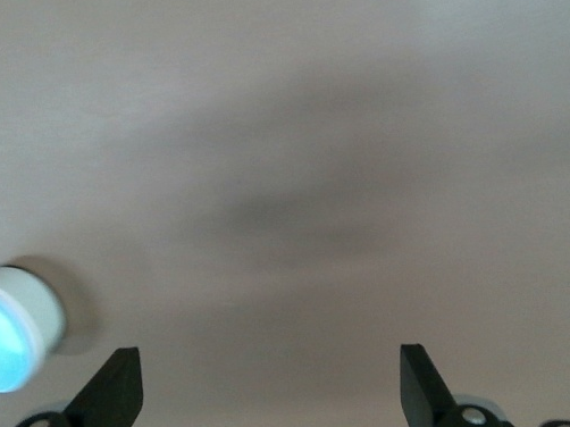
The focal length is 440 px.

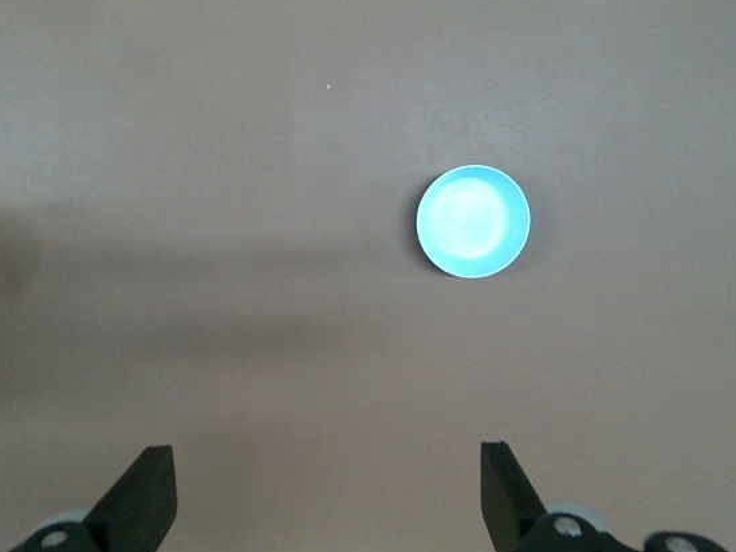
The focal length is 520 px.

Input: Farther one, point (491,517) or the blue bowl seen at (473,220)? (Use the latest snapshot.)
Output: The blue bowl seen at (473,220)
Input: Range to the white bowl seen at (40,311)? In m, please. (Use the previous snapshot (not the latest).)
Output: ~0.450 m
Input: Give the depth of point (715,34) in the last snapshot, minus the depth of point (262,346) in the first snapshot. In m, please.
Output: 0.122 m
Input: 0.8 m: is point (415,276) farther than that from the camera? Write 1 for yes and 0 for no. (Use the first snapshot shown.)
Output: 0
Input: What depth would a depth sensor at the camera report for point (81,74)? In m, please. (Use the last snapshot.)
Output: ~0.571 m
